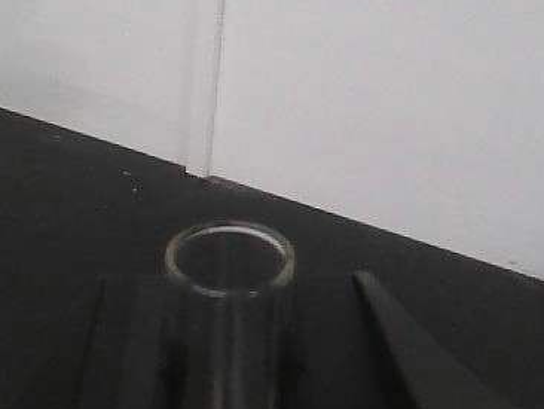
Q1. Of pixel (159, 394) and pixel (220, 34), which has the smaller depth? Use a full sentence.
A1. Depth-wise, of pixel (159, 394) and pixel (220, 34), the nearer is pixel (159, 394).

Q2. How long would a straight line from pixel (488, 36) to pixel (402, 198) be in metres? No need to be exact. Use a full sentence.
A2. Pixel (488, 36) and pixel (402, 198) sit about 0.20 metres from each other.

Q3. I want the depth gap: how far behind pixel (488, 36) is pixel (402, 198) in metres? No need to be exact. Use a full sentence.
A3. Taking pixel (488, 36) as the reference, pixel (402, 198) is farther away by 0.11 metres.

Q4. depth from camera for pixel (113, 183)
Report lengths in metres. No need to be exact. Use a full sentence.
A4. From the viewpoint of this photo, pixel (113, 183) is 0.85 metres away.

